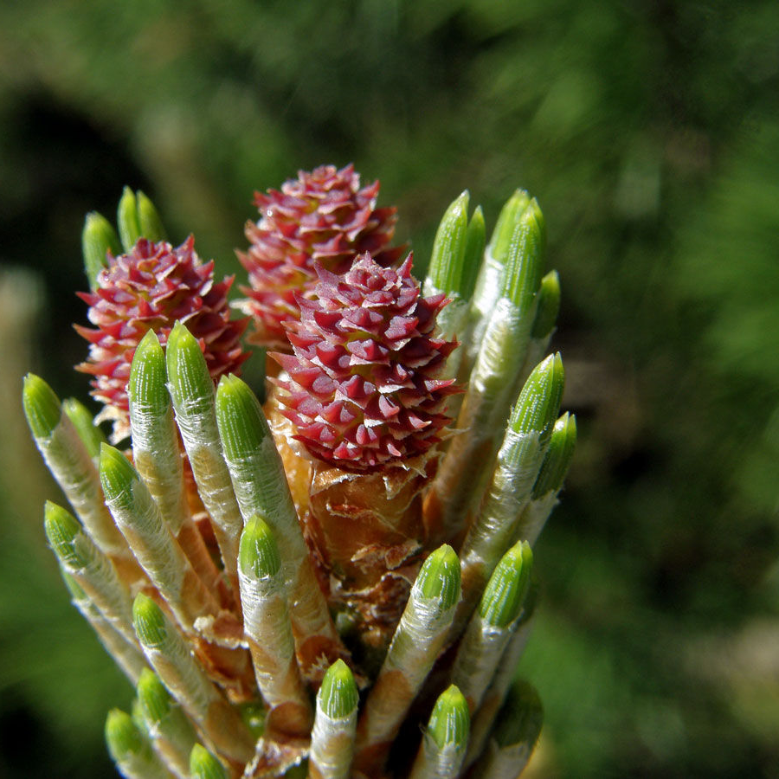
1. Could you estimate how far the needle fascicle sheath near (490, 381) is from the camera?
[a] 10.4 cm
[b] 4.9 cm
b
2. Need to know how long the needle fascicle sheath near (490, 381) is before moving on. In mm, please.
14 mm.
